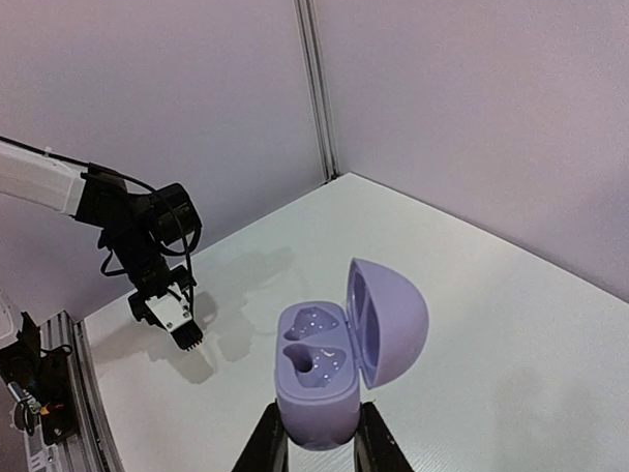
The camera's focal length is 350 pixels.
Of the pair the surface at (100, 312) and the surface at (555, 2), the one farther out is the surface at (100, 312).
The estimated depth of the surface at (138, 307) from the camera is 44.2 cm.
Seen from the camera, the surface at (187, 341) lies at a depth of 40.2 cm.
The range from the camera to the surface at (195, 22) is 57.0 cm.
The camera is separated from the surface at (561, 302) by 44.0 cm.
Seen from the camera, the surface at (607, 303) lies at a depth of 41.2 cm.
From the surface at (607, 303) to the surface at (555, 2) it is 44.5 cm.
